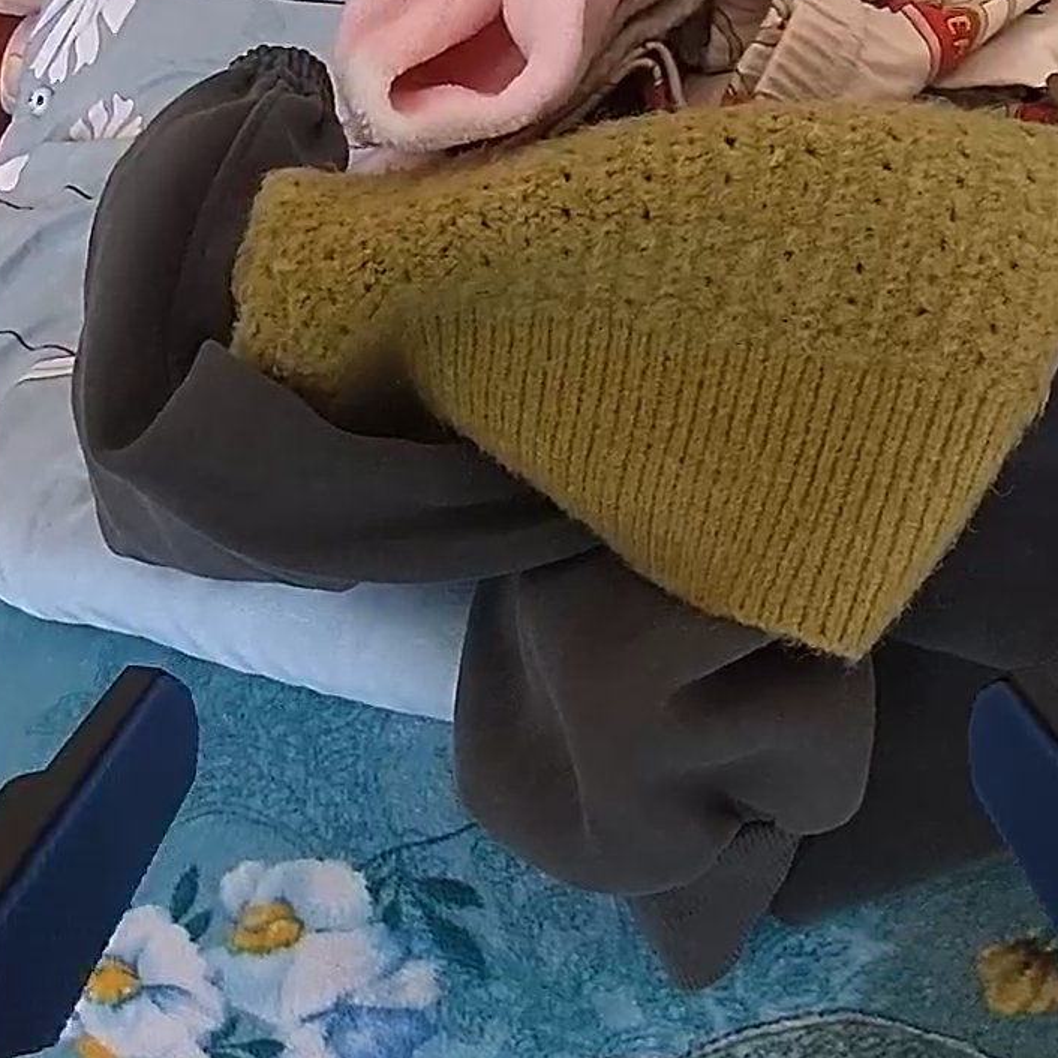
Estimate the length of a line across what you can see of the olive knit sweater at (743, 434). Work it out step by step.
Physical size ≈ 12.4 cm
Endpoints: (673, 111), (789, 641)
Size in the image = √((789 − 673)² + (641 − 111)²) = 543 px
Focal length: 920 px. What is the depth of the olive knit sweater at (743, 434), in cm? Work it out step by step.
Depth = focal length × physical size / size in the image = 920 × 12.4 / 543 = 21.0 cm
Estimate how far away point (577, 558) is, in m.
0.243
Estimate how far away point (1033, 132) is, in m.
0.204
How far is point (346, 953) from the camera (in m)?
0.261
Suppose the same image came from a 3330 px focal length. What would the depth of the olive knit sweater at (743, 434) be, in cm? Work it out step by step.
Depth = focal length × physical size / size in the image = 3330 × 12.4 / 543 = 76.0 cm
